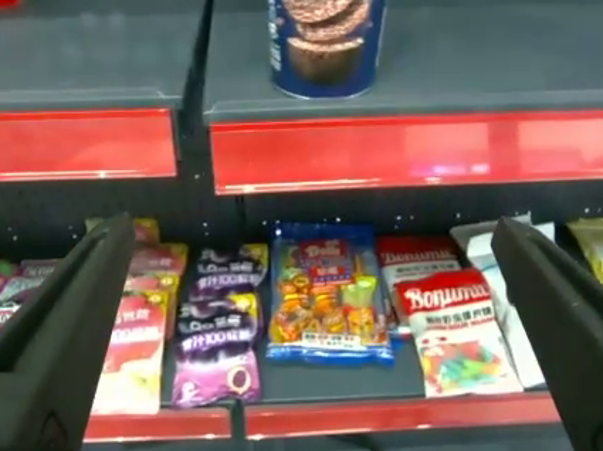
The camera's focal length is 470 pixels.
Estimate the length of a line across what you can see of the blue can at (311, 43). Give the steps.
True span ≈ 5.9 cm
Edge pixels: (271, 43), (379, 43)
Span in pixels = 379 - 271 = 108 px
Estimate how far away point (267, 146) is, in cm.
26.5
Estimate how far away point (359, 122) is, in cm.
26.2
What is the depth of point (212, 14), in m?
0.371
